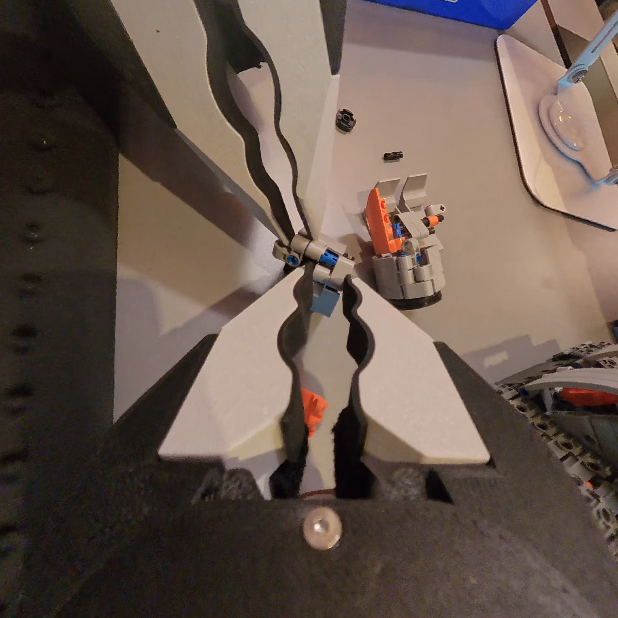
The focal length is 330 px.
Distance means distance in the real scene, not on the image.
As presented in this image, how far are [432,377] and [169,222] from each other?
6.09 inches

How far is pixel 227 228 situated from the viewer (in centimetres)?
18.6

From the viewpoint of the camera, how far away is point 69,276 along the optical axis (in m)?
0.14

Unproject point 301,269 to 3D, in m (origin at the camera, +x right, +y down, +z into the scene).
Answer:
(-0.002, -0.016, 0.128)

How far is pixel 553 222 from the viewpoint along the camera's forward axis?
11.98 inches

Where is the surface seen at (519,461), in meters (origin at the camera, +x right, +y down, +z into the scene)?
(0.041, 0.029, 0.061)

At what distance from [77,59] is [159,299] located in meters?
0.12

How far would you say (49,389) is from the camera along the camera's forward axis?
126 millimetres

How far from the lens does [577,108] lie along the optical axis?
373mm

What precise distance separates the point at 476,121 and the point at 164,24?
300 millimetres

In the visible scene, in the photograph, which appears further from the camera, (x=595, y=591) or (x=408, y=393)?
(x=408, y=393)

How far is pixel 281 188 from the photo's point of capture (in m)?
0.21

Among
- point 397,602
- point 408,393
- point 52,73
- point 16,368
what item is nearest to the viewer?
point 397,602

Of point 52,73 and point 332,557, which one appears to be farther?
point 52,73

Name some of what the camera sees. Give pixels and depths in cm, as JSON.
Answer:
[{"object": "small turret model", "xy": [404, 250], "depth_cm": 17.8}]

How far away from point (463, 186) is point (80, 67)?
0.870 ft

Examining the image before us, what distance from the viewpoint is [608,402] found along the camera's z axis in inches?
6.19

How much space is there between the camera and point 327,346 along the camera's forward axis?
0.19 metres
